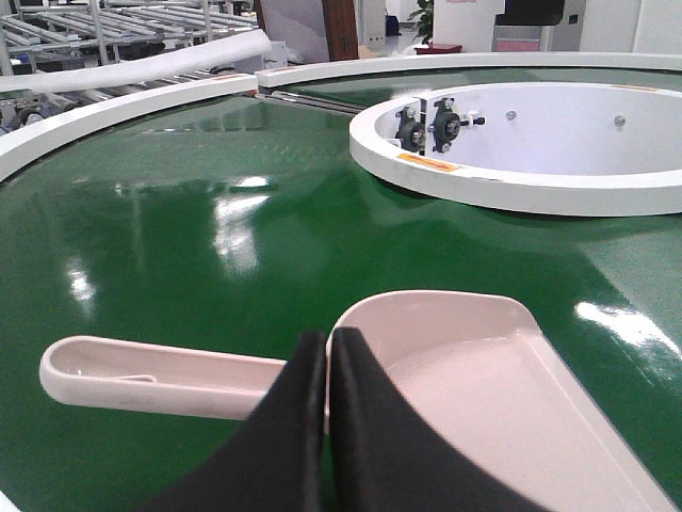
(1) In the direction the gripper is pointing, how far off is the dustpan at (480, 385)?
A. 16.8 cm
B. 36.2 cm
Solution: A
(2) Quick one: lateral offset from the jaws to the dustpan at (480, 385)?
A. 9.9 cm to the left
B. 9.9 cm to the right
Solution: B
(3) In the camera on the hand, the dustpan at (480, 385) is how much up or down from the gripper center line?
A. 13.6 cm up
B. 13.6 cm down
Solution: B
